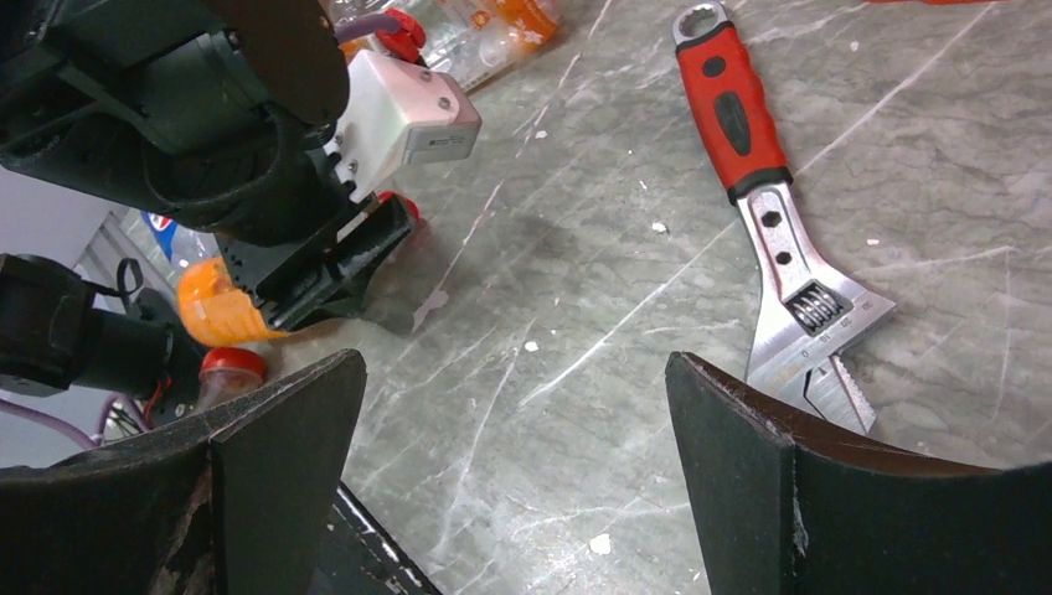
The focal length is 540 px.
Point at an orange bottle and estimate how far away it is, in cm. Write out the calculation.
Position in the image: (221, 316)
Edges: (185, 272), (245, 341)
Apparent size = √((245 − 185)² + (341 − 272)²) = 91 px
Physical size ≈ 6.4 cm
Depth = focal length × physical size / apparent size = 540 × 6.4 / 91 = 38.0 cm
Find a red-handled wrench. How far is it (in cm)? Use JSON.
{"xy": [820, 309], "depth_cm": 22.4}
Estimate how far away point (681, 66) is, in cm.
30.2
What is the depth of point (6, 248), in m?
0.590
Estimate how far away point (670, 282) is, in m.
0.274
